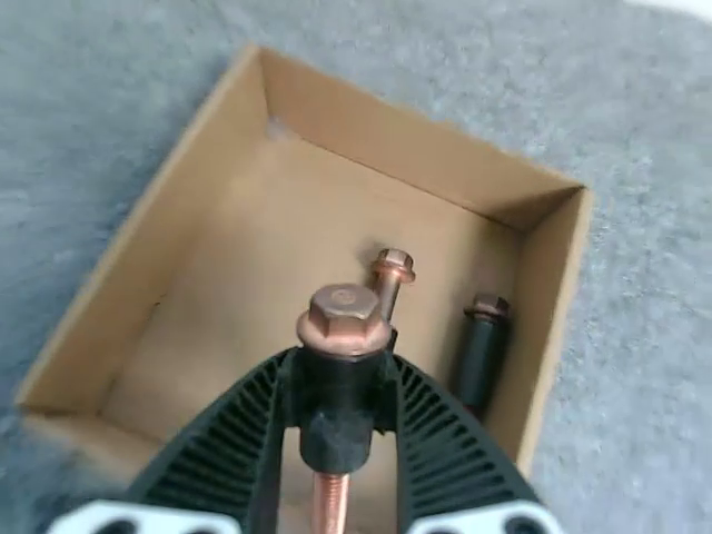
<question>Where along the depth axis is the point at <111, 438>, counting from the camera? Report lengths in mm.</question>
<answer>169 mm.</answer>
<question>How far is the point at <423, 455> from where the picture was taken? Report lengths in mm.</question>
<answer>90 mm.</answer>
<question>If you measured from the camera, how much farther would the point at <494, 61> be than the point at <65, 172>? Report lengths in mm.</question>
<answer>61 mm.</answer>
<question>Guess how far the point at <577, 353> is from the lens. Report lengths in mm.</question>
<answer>234 mm.</answer>
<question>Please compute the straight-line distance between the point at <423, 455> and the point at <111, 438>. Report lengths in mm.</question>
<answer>126 mm.</answer>
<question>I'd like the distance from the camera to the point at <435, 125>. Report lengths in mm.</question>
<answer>209 mm.</answer>
